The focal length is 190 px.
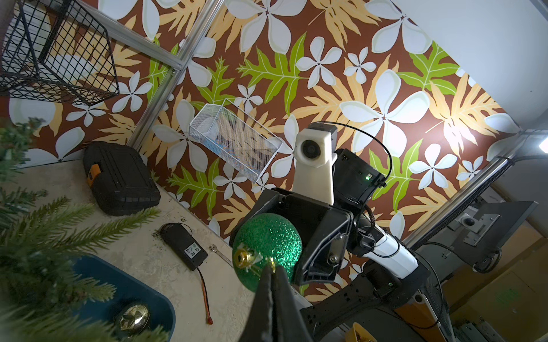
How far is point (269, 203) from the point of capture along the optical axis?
204 mm

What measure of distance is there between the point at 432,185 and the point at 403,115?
0.252 metres

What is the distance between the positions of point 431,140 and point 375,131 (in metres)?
0.184

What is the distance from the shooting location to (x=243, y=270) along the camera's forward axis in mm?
132

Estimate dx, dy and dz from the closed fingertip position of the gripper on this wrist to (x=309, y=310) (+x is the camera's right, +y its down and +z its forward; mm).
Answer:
(95, 292, 398)

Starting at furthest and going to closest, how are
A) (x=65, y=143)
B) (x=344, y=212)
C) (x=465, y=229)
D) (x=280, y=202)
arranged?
(x=465, y=229), (x=65, y=143), (x=280, y=202), (x=344, y=212)

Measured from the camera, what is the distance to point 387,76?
61.8 cm

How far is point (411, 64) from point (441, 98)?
0.456 feet

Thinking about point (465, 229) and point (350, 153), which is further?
point (465, 229)

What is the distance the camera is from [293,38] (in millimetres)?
633

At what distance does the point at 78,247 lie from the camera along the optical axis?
0.547 ft

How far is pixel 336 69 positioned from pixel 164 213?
2.399 ft

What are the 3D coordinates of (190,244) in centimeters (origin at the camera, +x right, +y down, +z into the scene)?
(-25.4, 21.8, 59.4)

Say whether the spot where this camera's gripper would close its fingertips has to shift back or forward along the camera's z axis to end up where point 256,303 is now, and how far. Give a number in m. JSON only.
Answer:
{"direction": "back", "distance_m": 0.026}

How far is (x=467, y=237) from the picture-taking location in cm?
62.9

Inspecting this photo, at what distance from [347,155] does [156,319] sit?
18.85 inches

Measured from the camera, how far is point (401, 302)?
0.432m

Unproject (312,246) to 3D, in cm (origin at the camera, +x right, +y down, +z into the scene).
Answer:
(3.1, 5.7, 15.1)

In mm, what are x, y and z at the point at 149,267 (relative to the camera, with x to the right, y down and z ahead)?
(-315, 235, 488)

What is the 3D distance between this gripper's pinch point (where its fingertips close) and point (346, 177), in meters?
0.204

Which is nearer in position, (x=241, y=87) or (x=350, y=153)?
(x=350, y=153)

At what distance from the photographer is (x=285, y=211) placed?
221 millimetres

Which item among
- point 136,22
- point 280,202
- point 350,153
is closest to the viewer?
point 280,202

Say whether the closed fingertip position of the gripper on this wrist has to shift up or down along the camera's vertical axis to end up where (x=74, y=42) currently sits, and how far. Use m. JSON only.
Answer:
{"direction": "up", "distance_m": 0.297}

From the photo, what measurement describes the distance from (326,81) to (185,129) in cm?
54.6

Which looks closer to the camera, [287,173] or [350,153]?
[350,153]

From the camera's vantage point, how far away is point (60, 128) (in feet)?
1.613
